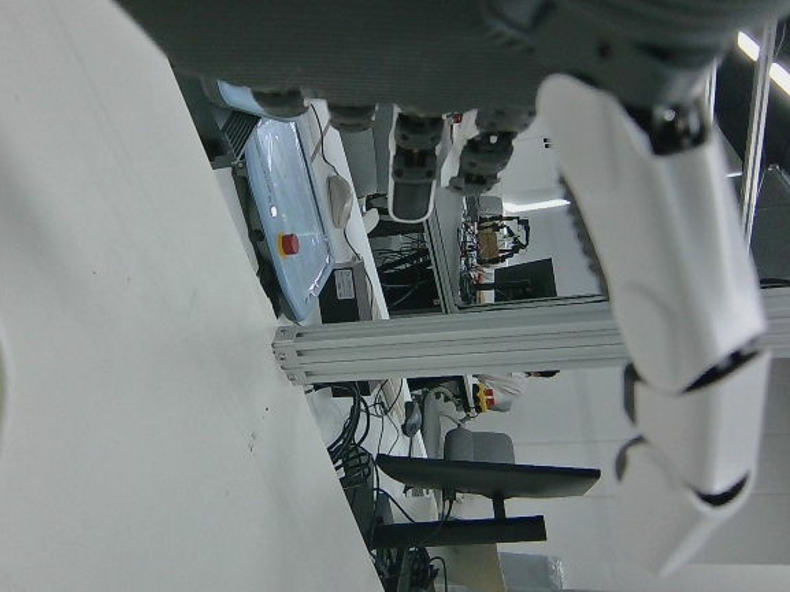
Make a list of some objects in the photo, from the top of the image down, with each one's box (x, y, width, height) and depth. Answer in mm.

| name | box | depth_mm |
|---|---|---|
| white computer mouse | [327, 175, 28, 54] | 1243 |
| red emergency stop button | [279, 233, 21, 23] | 853 |
| black box | [319, 260, 53, 63] | 1086 |
| black monitor | [377, 455, 223, 44] | 990 |

